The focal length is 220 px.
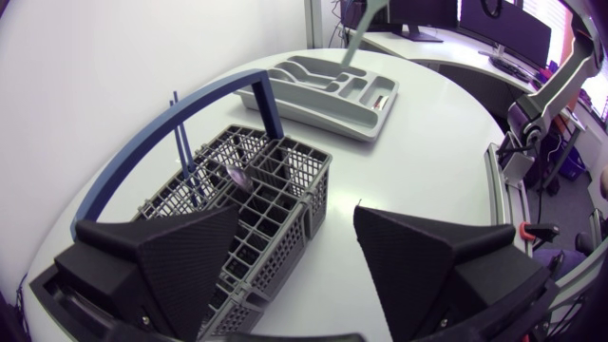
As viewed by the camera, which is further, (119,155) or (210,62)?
(210,62)

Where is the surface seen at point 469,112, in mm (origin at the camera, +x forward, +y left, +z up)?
(465, -507, 123)

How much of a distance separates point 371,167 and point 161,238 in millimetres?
357

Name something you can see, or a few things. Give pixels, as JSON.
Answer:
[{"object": "pale green utensil", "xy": [355, 39]}]

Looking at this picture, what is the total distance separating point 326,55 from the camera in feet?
2.62

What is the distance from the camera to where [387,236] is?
72 millimetres

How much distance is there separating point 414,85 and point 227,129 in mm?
594

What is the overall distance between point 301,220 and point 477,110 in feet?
2.10

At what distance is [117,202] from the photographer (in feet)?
1.12

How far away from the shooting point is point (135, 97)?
500 millimetres

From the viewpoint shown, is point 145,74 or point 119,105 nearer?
point 119,105

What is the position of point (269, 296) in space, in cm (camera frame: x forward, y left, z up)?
(19.6, 2.8, -15.4)

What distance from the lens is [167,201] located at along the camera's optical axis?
199 millimetres

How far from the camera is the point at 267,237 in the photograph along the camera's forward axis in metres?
0.16

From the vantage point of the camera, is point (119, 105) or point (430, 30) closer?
point (119, 105)

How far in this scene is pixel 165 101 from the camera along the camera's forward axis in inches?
23.84

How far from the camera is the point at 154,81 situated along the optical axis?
541 millimetres

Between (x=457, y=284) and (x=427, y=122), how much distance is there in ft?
1.65
